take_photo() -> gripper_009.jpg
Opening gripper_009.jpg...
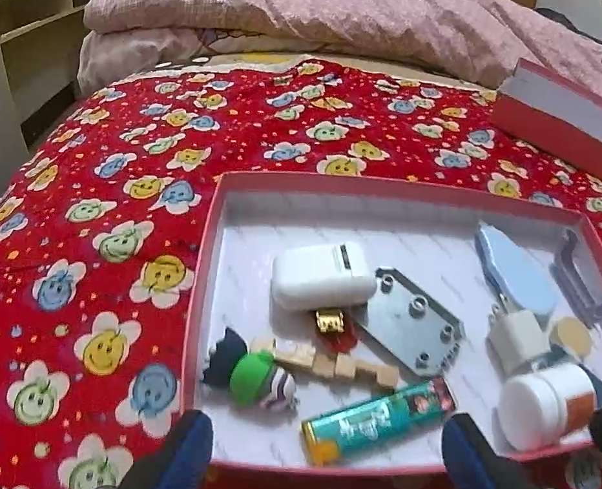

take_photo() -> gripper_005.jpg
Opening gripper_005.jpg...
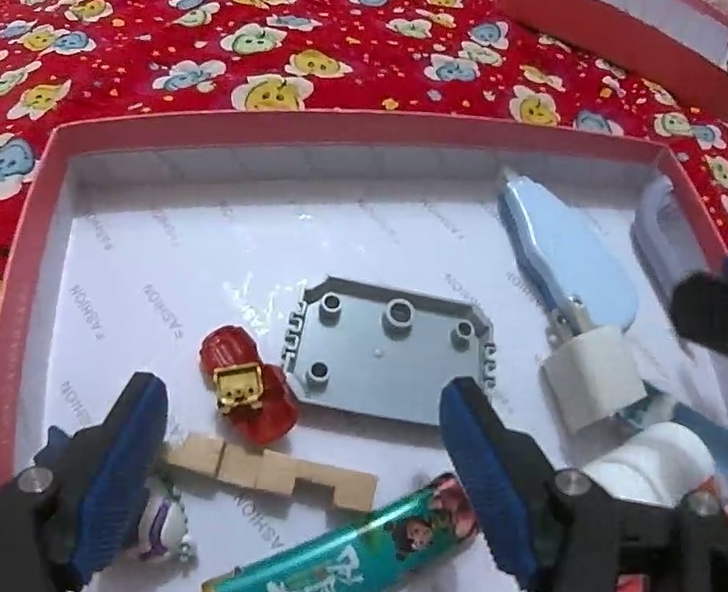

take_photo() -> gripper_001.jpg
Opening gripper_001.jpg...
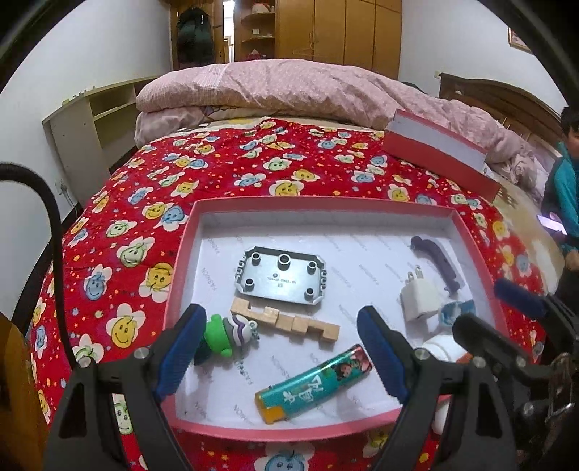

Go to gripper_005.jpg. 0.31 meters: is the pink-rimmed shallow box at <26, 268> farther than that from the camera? No
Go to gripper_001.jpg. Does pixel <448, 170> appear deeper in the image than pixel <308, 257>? Yes
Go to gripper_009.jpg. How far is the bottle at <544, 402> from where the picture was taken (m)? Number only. 0.152
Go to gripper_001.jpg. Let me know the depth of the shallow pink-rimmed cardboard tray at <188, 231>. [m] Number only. 0.165
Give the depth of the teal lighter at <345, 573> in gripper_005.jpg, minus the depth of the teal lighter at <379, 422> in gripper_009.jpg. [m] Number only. -0.055
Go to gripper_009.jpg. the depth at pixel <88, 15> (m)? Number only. 0.630
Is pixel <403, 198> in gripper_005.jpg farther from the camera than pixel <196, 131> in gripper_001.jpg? No
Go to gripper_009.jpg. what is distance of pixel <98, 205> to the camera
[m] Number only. 0.278
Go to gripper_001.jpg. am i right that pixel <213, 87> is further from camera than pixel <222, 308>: Yes
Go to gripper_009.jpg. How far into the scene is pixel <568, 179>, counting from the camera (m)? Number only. 0.385
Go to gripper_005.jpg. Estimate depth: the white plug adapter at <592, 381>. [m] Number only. 0.146
